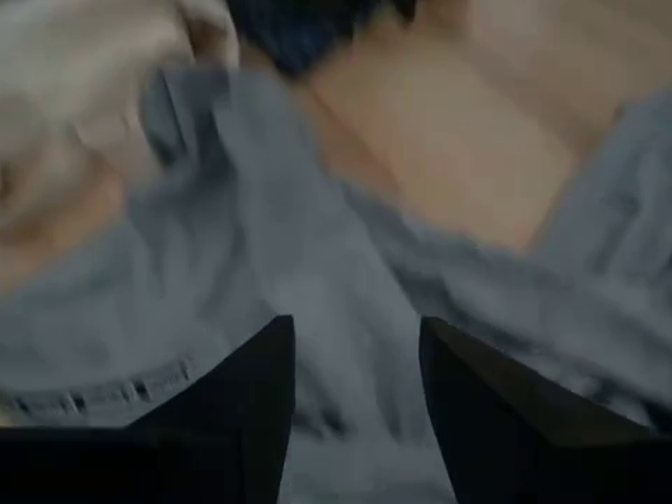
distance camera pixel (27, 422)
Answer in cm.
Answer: 24.4 centimeters.
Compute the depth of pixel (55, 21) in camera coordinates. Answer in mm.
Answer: 392 millimeters.
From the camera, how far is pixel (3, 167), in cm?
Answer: 35.4 centimeters.
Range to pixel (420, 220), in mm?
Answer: 289 millimeters.
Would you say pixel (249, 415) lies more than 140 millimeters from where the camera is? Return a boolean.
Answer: False
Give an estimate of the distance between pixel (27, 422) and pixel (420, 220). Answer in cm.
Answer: 25.8 centimeters.
